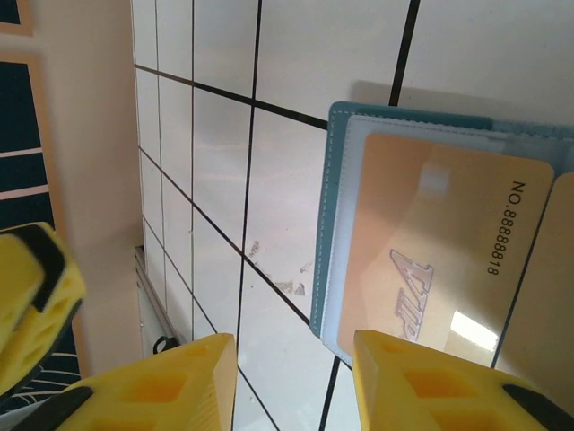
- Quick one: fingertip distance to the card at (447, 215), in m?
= 0.06
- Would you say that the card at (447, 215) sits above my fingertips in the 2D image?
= yes
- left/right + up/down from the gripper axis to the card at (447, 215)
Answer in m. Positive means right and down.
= [0.04, -0.03]
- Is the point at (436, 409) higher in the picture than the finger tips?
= no
